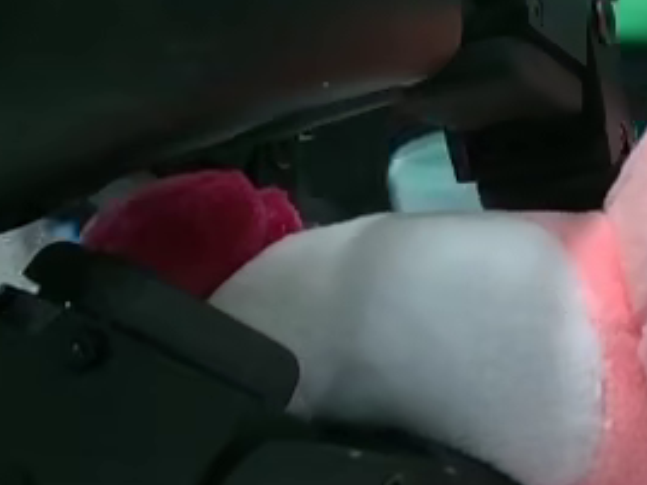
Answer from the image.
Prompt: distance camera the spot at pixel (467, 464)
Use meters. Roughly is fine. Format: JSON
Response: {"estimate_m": 0.11}

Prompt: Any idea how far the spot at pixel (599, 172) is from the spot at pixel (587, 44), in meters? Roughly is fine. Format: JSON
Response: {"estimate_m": 0.02}

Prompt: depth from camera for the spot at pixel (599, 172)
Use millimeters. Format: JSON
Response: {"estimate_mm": 137}

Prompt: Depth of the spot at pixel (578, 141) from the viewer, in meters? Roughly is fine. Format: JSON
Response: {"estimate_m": 0.14}

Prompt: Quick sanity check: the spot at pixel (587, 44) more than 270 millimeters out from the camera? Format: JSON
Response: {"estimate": false}

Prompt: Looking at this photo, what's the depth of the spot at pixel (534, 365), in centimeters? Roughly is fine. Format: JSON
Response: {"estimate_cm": 11}

